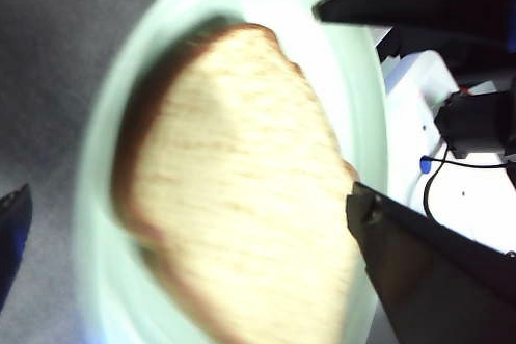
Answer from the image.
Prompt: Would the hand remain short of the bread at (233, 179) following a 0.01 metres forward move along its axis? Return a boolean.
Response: true

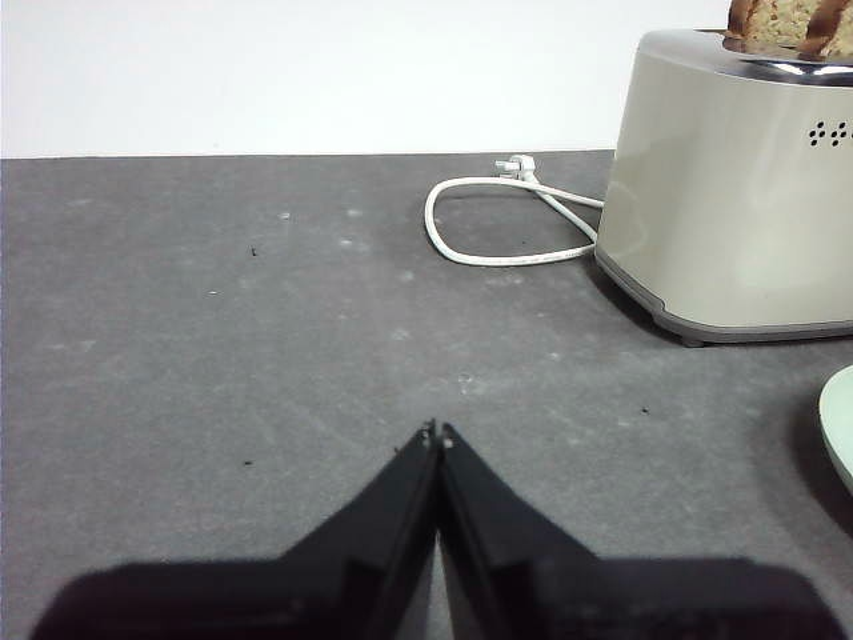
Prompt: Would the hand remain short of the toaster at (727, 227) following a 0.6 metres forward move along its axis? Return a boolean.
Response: false

